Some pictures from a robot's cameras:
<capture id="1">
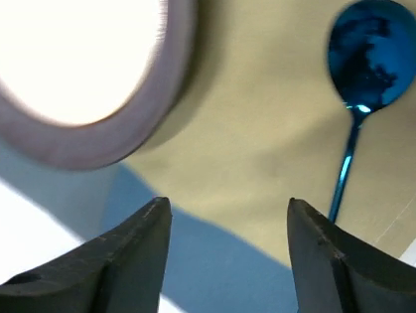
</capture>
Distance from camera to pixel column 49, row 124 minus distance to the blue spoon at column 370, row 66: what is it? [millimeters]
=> 106 millimetres
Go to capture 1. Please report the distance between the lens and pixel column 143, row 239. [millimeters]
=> 111 millimetres
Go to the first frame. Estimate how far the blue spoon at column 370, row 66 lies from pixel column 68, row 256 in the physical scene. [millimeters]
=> 136 millimetres
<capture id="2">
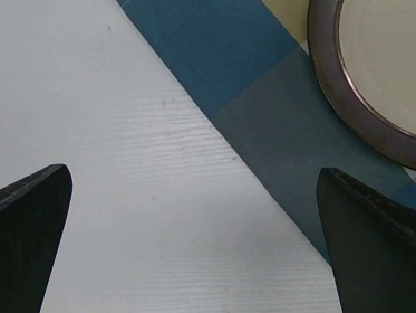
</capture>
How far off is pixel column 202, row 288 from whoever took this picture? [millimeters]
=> 358 millimetres
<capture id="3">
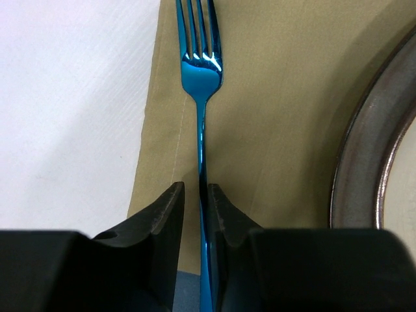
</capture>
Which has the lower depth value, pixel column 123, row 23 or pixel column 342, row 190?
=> pixel column 342, row 190
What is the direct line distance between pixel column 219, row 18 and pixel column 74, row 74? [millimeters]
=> 97 millimetres
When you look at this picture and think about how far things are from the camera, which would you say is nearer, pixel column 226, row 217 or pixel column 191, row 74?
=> pixel column 226, row 217
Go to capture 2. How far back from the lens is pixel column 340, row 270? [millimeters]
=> 127 millimetres
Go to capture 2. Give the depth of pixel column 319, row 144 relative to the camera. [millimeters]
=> 346 millimetres
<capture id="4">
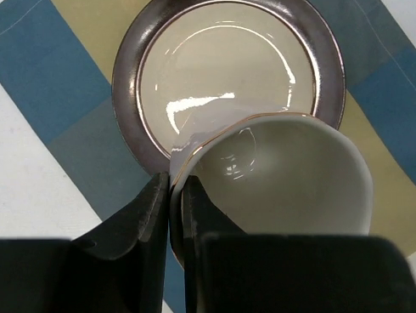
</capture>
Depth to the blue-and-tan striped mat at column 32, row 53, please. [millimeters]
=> 334 millimetres
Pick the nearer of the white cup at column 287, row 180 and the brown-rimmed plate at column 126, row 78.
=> the white cup
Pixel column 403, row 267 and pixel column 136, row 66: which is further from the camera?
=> pixel column 136, row 66
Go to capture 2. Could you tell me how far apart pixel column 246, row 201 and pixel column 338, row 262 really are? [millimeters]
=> 228 millimetres
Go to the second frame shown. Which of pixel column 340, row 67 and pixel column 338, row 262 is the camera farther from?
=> pixel column 340, row 67
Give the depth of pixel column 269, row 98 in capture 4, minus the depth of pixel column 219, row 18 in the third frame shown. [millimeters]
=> 201 millimetres
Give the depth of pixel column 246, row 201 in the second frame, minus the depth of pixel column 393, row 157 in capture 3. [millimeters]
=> 245 millimetres
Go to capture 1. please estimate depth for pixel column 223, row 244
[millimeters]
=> 248 millimetres
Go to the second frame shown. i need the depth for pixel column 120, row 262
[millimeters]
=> 368 millimetres
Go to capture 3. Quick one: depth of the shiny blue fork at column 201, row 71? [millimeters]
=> 138 millimetres
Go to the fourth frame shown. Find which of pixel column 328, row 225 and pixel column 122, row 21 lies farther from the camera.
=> pixel column 122, row 21
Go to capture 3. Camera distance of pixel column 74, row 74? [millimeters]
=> 160 millimetres
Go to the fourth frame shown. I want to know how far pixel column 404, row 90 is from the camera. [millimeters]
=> 346 millimetres
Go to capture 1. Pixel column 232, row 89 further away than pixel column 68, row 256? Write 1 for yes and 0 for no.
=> 1
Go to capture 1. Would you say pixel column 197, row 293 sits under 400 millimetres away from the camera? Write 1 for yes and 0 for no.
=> 1
